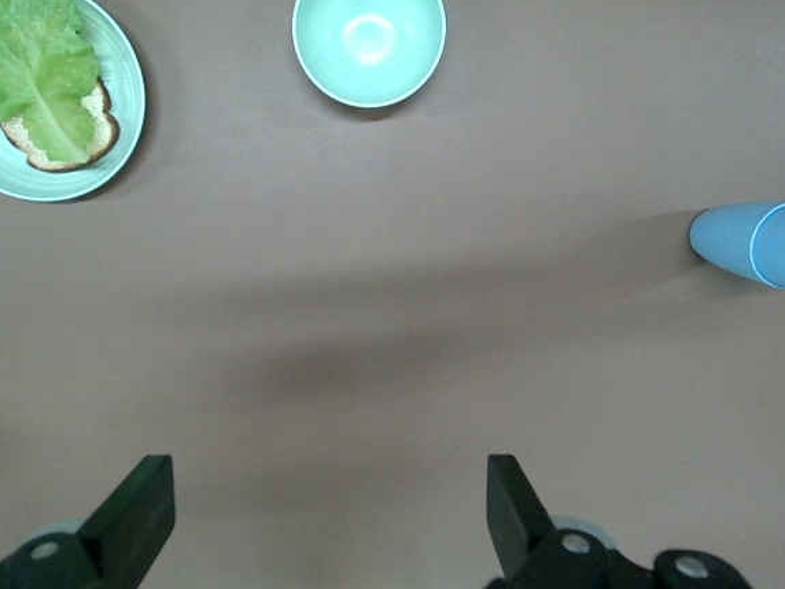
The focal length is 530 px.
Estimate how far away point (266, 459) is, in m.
0.585
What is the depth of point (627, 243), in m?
0.561
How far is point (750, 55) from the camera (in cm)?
53.3
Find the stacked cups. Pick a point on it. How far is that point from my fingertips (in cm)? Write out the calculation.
Where the fingertips would meet: at (332, 466), depth ≈ 16.4 cm
Stacked cups: at (752, 243), depth ≈ 46.2 cm
Forward = object depth − fingertip depth = 46.2 − 16.4 = 29.8 cm
Right of the fingertips ≈ 35.0 cm
Down from the fingertips ≈ -8.1 cm
Total distance = √(forward² + right² + down²) = √(29.8² + 35.0² + (-8.1)²) = 46.7 cm
